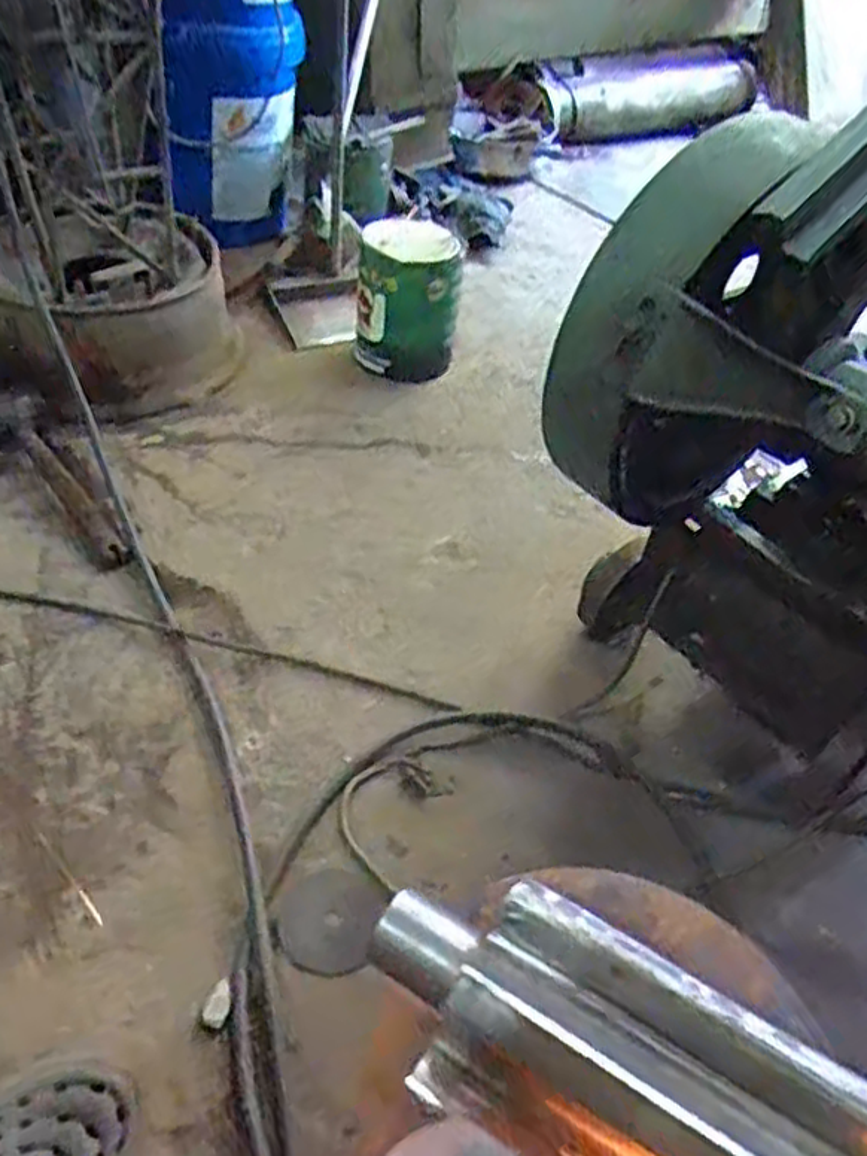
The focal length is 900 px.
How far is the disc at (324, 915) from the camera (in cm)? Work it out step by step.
Endpoints: (277, 904), (386, 904)
Actual span ~ 9.7 cm
Apparent span = 386 - 277 = 109 px
Depth = focal length * actual span / apparent span = 900 * 9.7 / 109 = 80.1 cm
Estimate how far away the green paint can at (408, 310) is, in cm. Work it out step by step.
Endpoints: (417, 218), (403, 382)
Actual span ~ 26.3 cm
Apparent span = sqrt((417 - 403)**2 + (382 - 218)**2) = 165 px
Depth = focal length * actual span / apparent span = 900 * 26.3 / 165 = 143.5 cm
